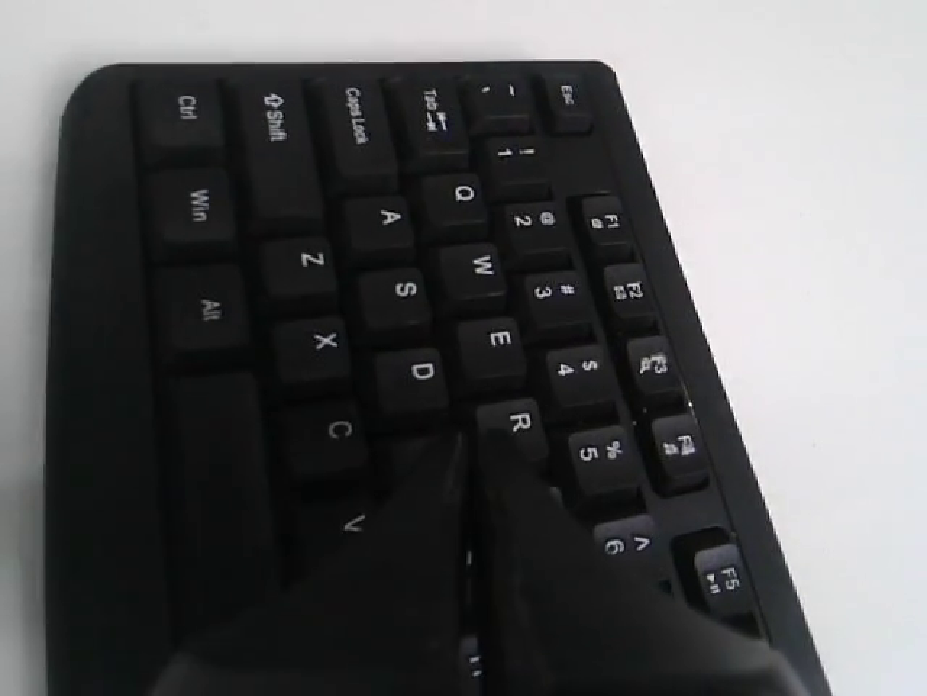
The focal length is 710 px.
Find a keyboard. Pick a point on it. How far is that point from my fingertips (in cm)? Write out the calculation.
Where the fingertips would meet: at (471, 519), depth ~ 12.0 cm
Keyboard: at (288, 261), depth ~ 15.4 cm
Forward = object depth - fingertip depth = 15.4 - 12.0 = 3.4 cm
Right of the fingertips ~ -3.9 cm
Down from the fingertips ~ -4.6 cm
Total distance = sqrt(forward**2 + right**2 + down**2) = sqrt(3.4**2 + (-3.9)**2 + (-4.6)**2) = 6.9 cm
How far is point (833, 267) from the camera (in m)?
0.227
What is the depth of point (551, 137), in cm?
18.9
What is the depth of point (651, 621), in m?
0.062
